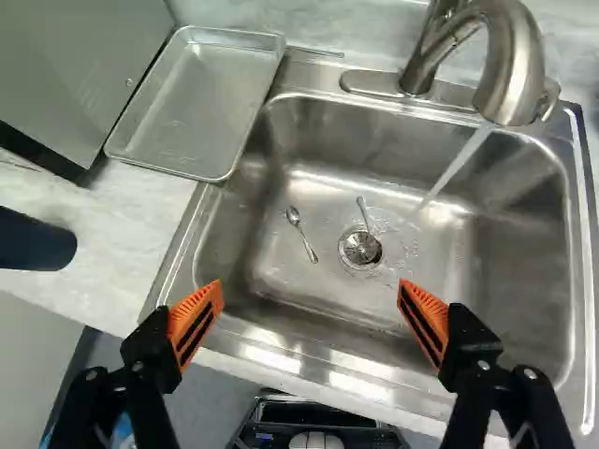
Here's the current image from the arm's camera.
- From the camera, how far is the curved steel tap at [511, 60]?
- Approx. 167 mm.
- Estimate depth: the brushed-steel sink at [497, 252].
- Approx. 417 mm.
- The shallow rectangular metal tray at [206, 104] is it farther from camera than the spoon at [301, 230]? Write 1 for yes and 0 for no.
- 0
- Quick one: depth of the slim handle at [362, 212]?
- Approx. 550 mm.
